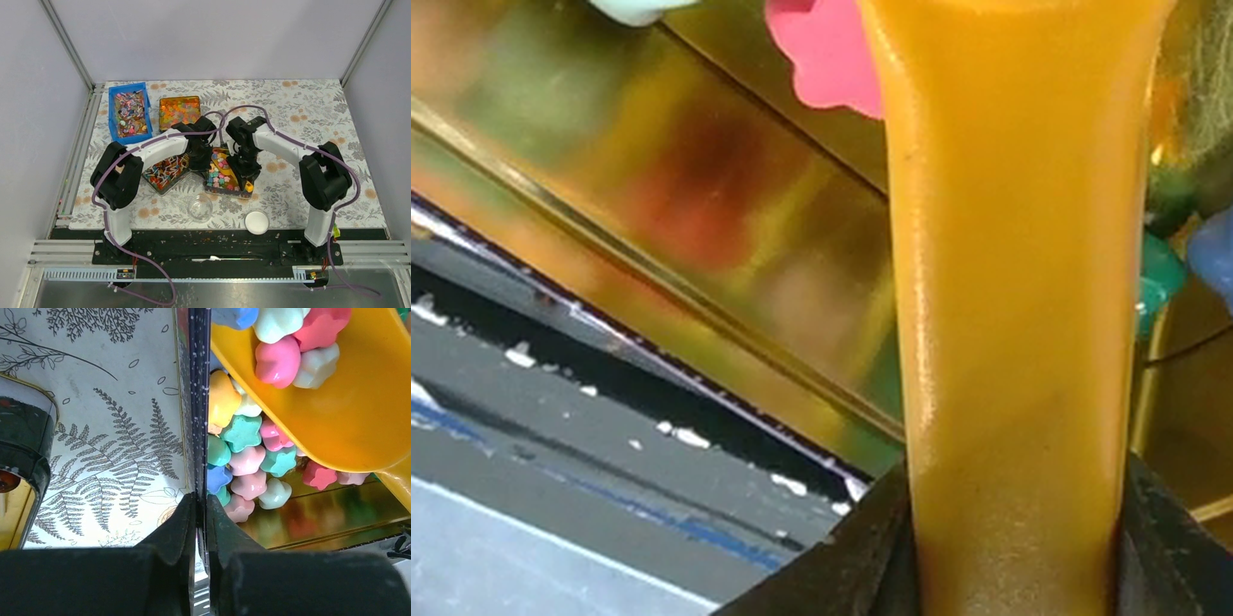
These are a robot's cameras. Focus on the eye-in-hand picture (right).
Input: distance from camera to the yellow scoop at pixel (1018, 356) (cm)?
Output: 9.4 cm.
Input: distance from camera to the spot at pixel (1034, 413) (cm)?
Output: 9.7 cm.
Input: distance from camera to the spot at pixel (1232, 585) (cm)?
Output: 8.6 cm.
